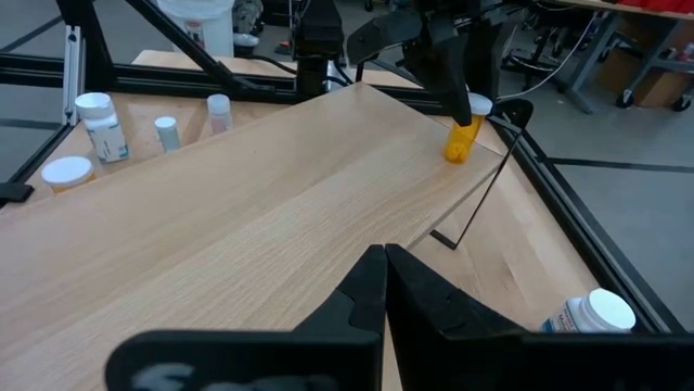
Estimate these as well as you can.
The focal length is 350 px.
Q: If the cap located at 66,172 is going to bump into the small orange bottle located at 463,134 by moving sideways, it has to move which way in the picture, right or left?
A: right
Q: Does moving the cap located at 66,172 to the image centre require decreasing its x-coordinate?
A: no
